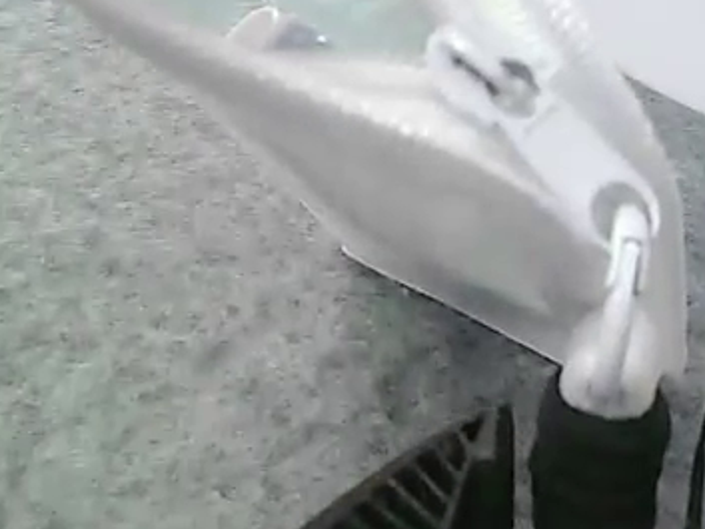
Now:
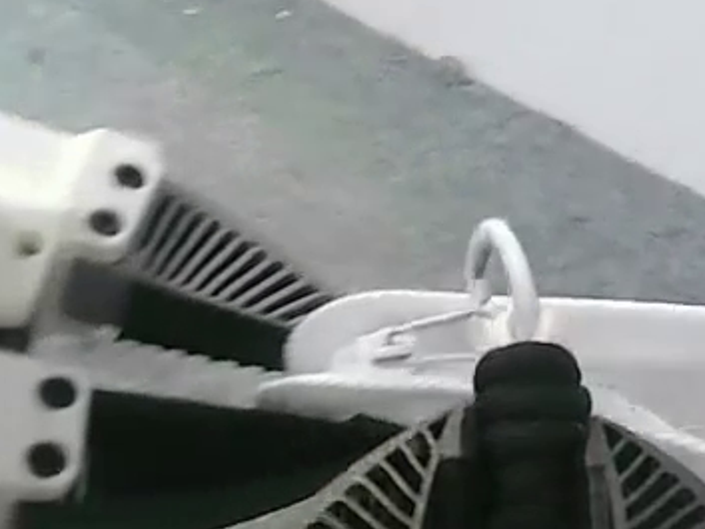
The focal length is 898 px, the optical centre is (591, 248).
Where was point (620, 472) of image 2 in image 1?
on the gripper
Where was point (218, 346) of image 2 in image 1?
moved
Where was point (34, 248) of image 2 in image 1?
out of view
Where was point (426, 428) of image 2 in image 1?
on the gripper
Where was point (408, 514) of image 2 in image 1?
on the gripper
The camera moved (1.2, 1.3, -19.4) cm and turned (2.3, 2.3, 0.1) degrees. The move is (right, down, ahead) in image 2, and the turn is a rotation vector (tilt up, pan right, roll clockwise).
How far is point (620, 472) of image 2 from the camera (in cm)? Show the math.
Same point in image 1: it moves with the camera, so can't triangulate
Depth by eye ≈ 11.7 cm
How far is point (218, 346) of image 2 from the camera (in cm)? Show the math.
Same point in image 1: it moved, so can't triangulate
Depth by eye ≈ 18.6 cm
